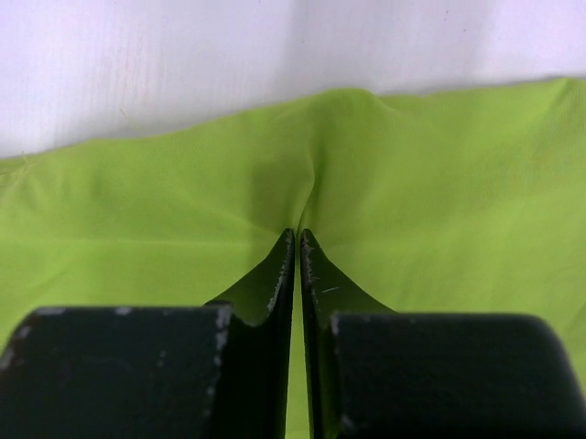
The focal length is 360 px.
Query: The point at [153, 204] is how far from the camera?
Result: roughly 16.2 centimetres
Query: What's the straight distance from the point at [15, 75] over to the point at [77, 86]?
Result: roughly 2.9 centimetres
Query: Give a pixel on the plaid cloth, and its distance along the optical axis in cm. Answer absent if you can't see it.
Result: absent
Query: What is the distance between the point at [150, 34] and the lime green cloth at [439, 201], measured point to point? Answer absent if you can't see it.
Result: roughly 14.0 centimetres
